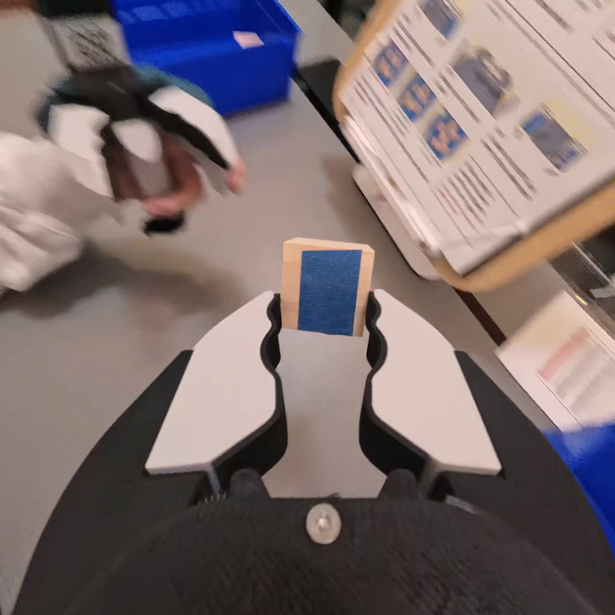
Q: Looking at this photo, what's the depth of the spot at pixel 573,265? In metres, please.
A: 1.381 metres
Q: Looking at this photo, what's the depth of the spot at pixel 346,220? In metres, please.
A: 0.461 metres
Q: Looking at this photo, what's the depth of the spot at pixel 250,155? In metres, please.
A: 0.490 metres
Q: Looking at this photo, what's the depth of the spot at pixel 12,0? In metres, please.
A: 0.558 metres
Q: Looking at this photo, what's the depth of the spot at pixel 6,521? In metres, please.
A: 0.294 metres
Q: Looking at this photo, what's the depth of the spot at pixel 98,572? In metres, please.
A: 0.049 metres
